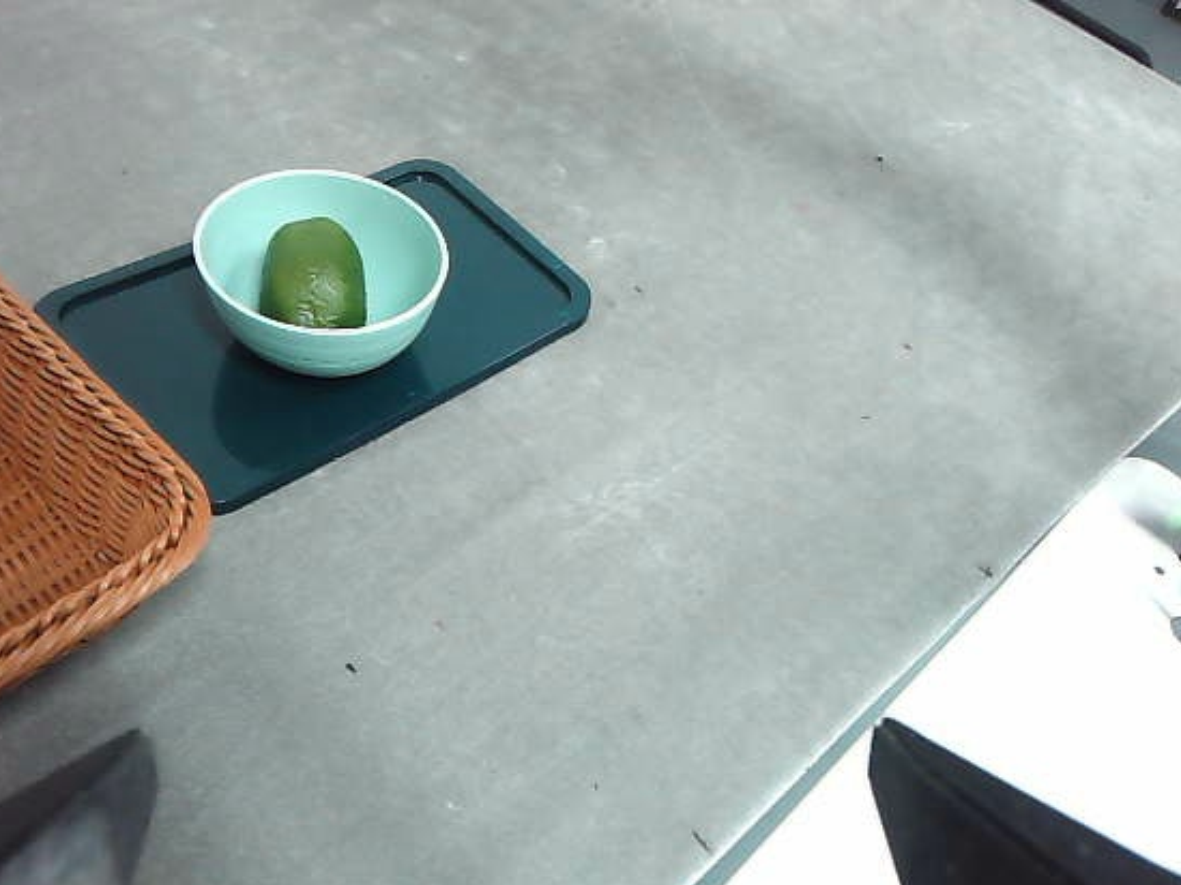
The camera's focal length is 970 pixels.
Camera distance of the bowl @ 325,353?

Approx. 467 millimetres

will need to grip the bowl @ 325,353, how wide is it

Approx. 120 millimetres

